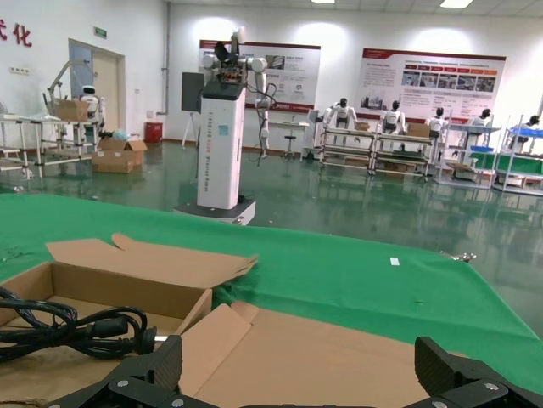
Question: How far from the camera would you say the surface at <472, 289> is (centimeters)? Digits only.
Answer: 59.6

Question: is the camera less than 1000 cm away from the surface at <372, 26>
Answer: Yes

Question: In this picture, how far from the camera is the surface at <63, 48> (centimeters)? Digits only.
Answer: 510.3

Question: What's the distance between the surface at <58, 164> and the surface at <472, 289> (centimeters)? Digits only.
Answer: 561.6

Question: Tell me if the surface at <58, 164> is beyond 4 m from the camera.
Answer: Yes

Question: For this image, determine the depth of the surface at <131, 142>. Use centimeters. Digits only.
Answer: 505.8

